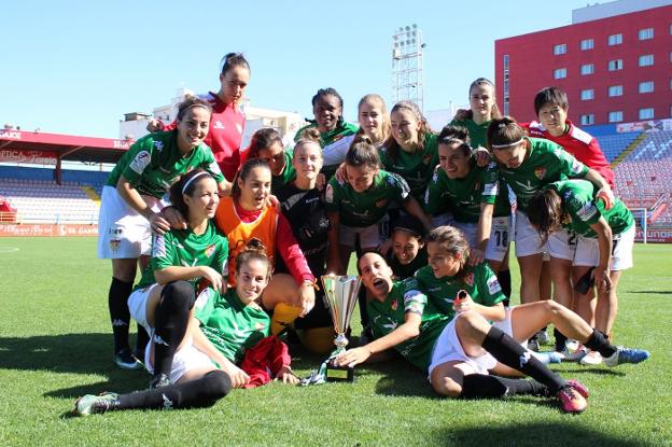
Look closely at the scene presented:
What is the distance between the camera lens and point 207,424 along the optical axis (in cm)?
275

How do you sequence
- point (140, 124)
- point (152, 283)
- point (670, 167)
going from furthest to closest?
point (140, 124)
point (670, 167)
point (152, 283)

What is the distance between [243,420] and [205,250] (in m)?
1.28

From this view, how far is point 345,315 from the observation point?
3807 millimetres

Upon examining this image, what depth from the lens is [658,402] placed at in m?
3.18

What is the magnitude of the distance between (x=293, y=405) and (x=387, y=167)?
224 cm

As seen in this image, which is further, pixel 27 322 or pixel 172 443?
pixel 27 322

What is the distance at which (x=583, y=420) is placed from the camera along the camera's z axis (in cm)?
285

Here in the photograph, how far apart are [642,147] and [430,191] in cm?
4164

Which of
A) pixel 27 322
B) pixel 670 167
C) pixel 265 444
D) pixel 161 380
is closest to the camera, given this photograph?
pixel 265 444

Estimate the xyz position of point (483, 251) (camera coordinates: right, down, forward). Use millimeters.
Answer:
(946, 180, 4051)

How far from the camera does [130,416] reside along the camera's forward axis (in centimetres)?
284

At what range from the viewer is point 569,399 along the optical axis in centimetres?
297

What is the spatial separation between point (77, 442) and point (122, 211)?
2206mm

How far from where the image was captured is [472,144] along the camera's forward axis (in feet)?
17.1

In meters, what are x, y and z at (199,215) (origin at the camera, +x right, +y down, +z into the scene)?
(-0.82, -0.05, 3.79)

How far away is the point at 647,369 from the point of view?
395 cm

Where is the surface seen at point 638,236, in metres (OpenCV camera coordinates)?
(14.06, 0.60, 29.31)

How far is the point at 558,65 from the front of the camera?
5256 centimetres

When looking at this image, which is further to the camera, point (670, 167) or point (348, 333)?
point (670, 167)

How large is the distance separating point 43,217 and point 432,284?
35502 mm

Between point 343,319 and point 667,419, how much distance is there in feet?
5.83

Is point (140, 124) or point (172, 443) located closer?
point (172, 443)
